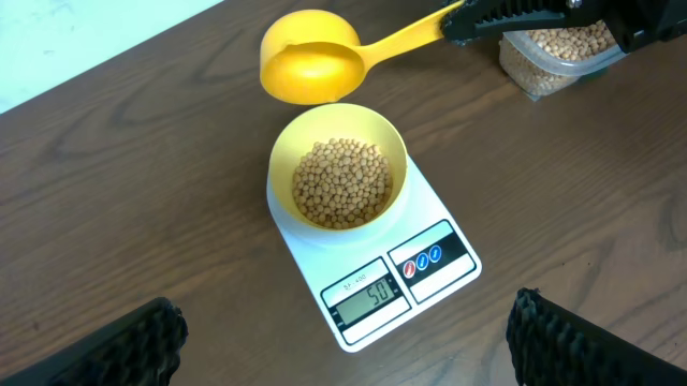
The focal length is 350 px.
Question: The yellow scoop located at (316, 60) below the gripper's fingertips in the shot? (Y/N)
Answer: N.

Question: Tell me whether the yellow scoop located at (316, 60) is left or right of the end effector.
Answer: Left.

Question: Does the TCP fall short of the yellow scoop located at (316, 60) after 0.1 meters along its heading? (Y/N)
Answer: Y.

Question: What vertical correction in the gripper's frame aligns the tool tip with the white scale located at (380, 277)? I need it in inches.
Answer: 5.6 inches down.

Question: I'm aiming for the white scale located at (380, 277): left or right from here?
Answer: Right.

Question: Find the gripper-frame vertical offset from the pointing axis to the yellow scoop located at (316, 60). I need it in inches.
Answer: 2.0 inches up.

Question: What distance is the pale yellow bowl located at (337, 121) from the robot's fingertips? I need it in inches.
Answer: Approx. 10.3 inches.

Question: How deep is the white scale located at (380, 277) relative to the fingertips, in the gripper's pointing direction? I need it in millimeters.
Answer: Approx. 188 millimeters.

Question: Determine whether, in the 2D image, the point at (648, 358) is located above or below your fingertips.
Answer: Below.

